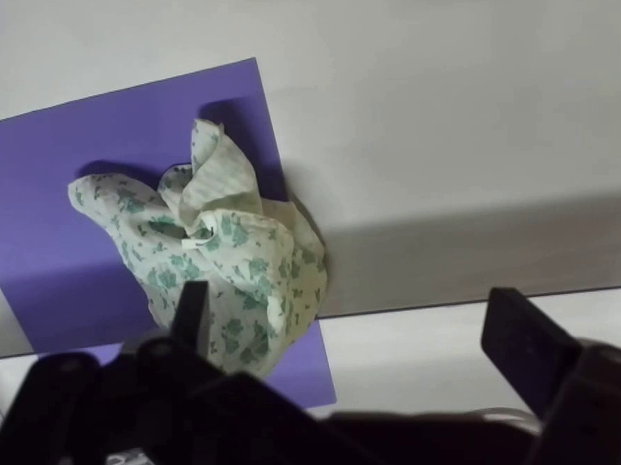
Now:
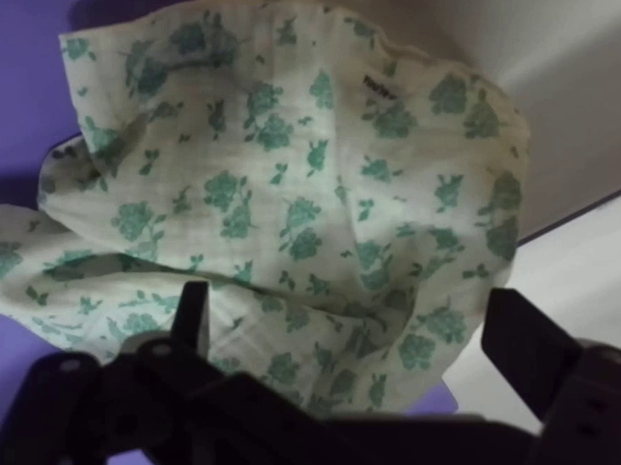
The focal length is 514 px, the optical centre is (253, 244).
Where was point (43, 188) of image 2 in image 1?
[164, 183]
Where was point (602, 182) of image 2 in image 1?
[452, 297]
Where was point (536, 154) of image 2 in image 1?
[417, 266]
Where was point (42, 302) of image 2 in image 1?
[142, 234]
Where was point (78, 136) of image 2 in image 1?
[189, 164]
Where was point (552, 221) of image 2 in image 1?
[418, 308]
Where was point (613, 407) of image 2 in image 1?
on the gripper
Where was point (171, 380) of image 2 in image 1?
on the gripper
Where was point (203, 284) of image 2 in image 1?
on the gripper
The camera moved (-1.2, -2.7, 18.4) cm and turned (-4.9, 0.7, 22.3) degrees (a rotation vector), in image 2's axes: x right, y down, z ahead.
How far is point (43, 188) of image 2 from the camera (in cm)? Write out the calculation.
Match in image 1: (164, 183)
Lens distortion: small
With the camera's turn undone = (164, 183) rotated by (4.9, -0.7, -22.3) degrees = (131, 179)
Parallax in x = 131 - 43 = 88 px
Pixels from centre = 131 - 253 = -122 px
Depth = (focal length * move right - pixels from centre * move ahead) / parallax = (514 * (-1.2) - (-122) * 18.4) / 88 = (-616.8 - (-2244.8)) / 88 = 1628 / 88 = 18.5 cm
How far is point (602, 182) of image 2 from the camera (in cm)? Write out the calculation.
Match in image 1: (452, 297)
Lens distortion: small
With the camera's turn undone = (452, 297) rotated by (4.9, -0.7, -22.3) degrees = (442, 176)
Parallax in x = 442 - 602 = -160 px
Pixels from centre = 442 - 253 = 189 px
Depth = (focal length * move right - pixels from centre * move ahead) / parallax = (514 * (-1.2) - 189 * 18.4) / (-160) = (-616.8 - 3477.6) / (-160) = -4094.4 / (-160) = 25.6 cm
